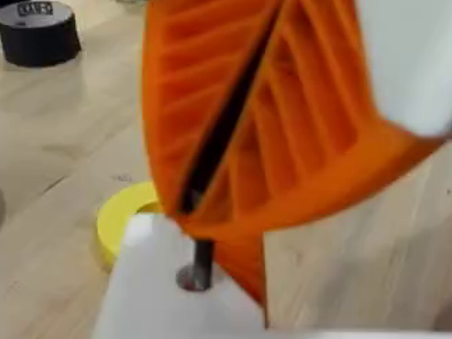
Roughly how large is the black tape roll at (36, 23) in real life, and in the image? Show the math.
Actual size: about 8.1 cm
Opposite edges: (2, 41), (75, 25)
Apparent size = sqrt((75 - 2)^2 + (41 - 25)^2) = 75 px
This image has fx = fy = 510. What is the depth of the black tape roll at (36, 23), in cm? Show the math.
Depth = focal length * actual size / apparent size = 510 * 8.1 / 75 = 55.1 cm
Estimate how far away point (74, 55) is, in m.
0.609
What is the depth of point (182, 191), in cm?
14.4
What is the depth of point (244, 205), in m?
0.129
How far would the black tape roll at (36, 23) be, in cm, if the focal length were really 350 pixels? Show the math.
Depth = focal length * actual size / apparent size = 350 * 8.1 / 75 = 37.8 cm
